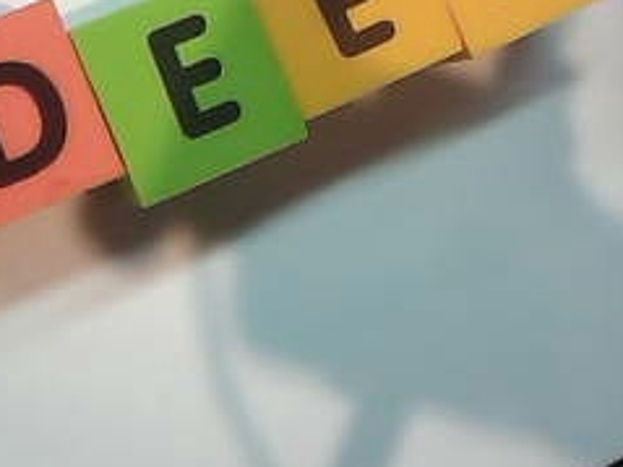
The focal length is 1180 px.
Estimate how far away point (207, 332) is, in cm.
35.9
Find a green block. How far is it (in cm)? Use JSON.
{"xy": [181, 66], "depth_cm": 31.4}
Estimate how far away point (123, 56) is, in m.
0.311
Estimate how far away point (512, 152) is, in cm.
37.8
